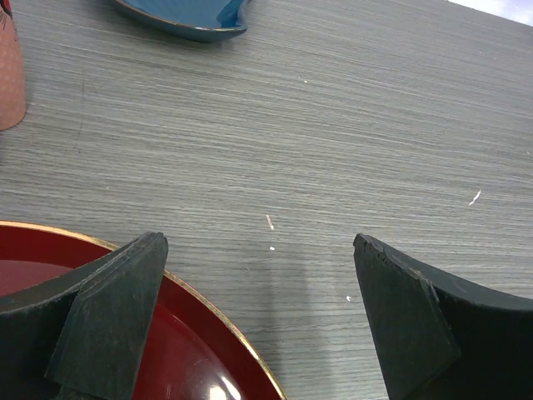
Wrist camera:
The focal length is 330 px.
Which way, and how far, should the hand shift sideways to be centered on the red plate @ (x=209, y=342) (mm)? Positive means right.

-25

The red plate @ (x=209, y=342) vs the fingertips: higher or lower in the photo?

lower

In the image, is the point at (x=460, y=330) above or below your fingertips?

below

